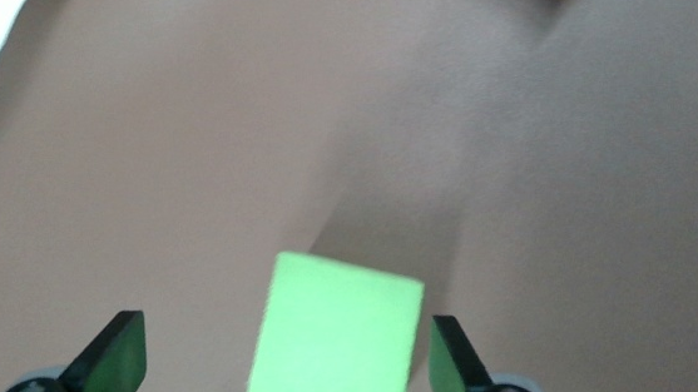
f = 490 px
Distance from the fingertips to the green block: 3.3 centimetres.
